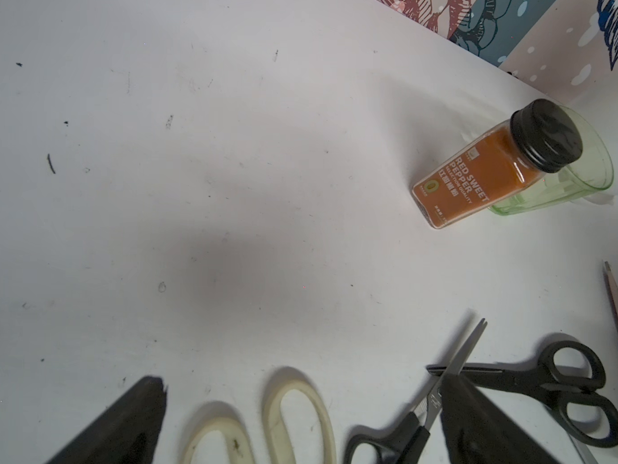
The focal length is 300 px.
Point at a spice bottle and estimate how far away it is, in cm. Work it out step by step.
Position in the image: (527, 146)
Edge pixels: (479, 137), (513, 194)
Size in pixels = √((513 - 479)² + (194 - 137)²) = 66 px
Real size ≈ 4.2 cm
Depth = focal length × real size / size in pixels = 300 × 4.2 / 66 = 19.1 cm
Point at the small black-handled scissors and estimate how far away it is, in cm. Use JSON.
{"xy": [557, 389], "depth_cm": 23.9}
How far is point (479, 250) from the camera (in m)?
0.276
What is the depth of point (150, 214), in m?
0.192
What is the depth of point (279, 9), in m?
0.299
